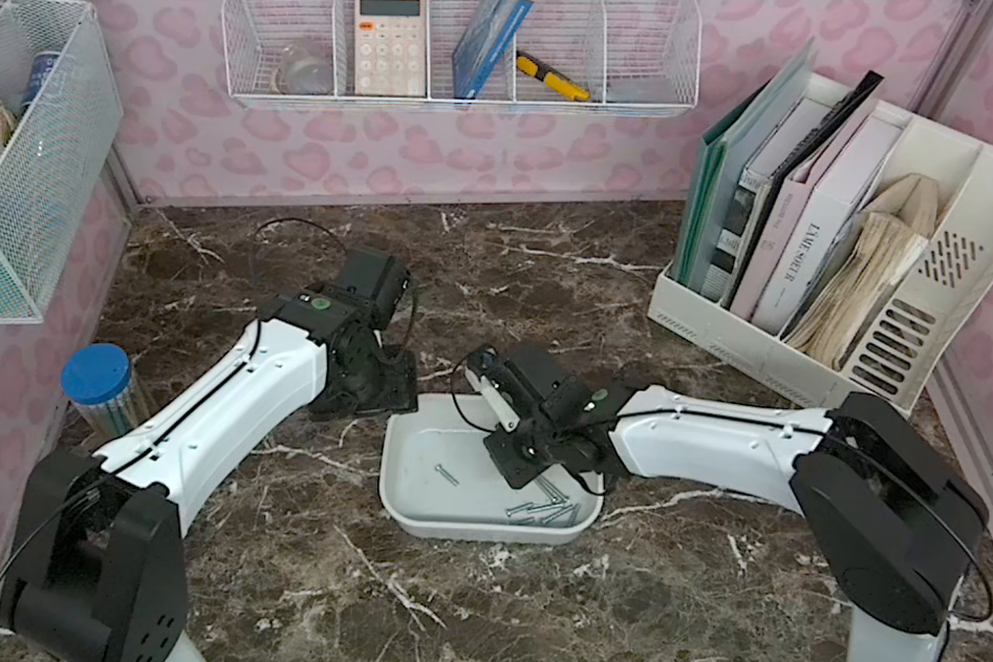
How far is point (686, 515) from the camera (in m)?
0.91
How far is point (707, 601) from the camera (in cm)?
84.9
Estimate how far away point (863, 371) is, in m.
1.03
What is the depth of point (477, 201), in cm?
123.4
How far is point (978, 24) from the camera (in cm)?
100.7
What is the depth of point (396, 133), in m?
1.19
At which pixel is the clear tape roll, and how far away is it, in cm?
(298, 76), 95.6 cm
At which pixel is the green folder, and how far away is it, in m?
(726, 150), 0.845 m
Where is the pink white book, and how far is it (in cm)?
(835, 177), 88.9 cm
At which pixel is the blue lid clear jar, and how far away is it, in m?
(95, 377), 0.794 m
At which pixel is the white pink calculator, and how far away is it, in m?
(389, 28), 0.966 m
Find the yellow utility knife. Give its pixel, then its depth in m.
(527, 65), 1.006 m
